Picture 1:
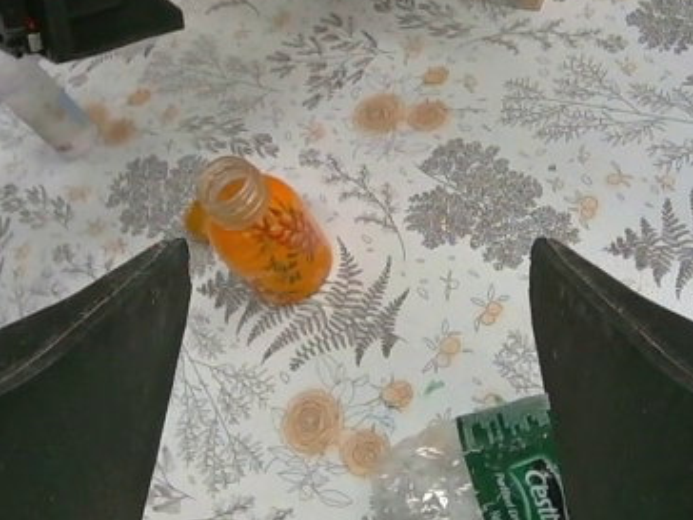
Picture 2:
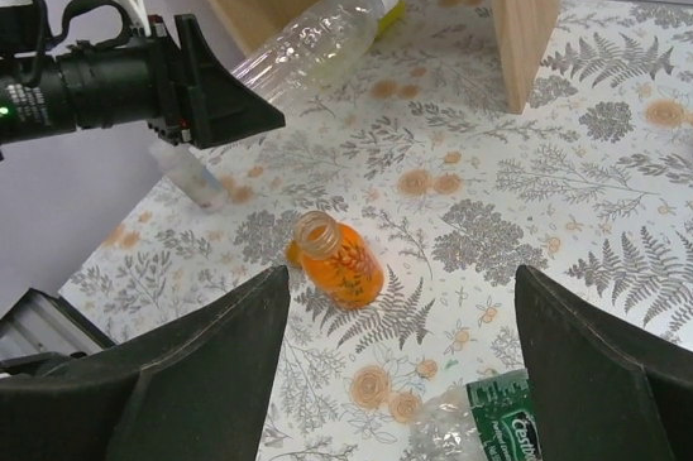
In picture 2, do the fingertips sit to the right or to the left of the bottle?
Left

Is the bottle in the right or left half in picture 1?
Right

